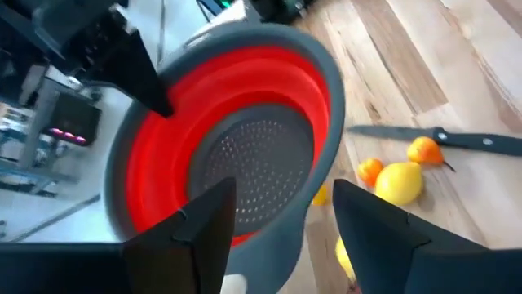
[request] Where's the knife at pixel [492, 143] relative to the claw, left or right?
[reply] right
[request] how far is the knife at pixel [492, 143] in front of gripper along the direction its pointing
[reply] 15.7 cm
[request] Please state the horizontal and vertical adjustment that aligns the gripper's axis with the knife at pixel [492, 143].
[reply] 22.4 cm right / 3.0 cm down
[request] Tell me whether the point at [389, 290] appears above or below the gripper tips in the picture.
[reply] below
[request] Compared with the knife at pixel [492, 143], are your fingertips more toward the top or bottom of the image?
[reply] bottom
